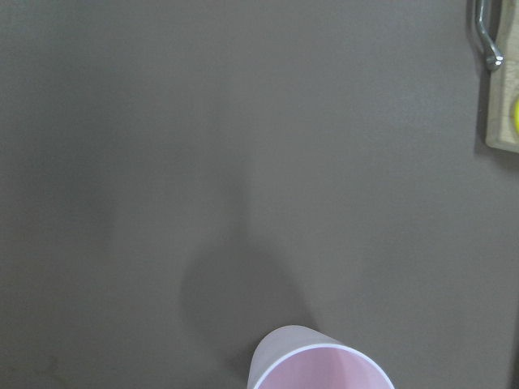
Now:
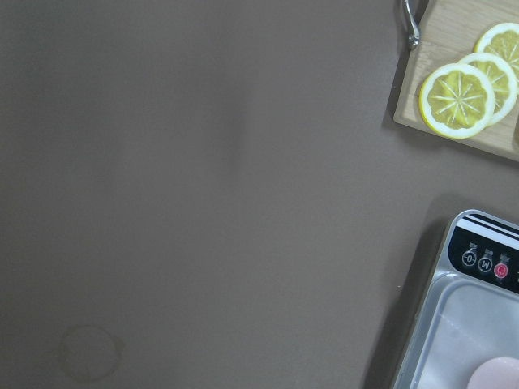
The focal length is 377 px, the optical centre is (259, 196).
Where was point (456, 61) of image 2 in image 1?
out of view
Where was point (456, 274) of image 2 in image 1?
out of view
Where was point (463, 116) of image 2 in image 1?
out of view
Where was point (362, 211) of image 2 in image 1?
[469, 246]
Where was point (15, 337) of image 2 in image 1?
out of view
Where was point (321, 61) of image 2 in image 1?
[402, 93]
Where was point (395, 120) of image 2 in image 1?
[488, 145]
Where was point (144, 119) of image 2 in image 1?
[227, 173]
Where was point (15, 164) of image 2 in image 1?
[93, 237]
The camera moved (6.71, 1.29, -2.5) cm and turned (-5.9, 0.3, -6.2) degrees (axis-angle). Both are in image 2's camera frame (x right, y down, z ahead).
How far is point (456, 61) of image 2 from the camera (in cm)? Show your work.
In image 1: out of view, so can't triangulate
Depth ≈ 29.9 cm
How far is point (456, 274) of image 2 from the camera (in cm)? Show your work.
In image 1: out of view, so can't triangulate
Depth ≈ 29.4 cm
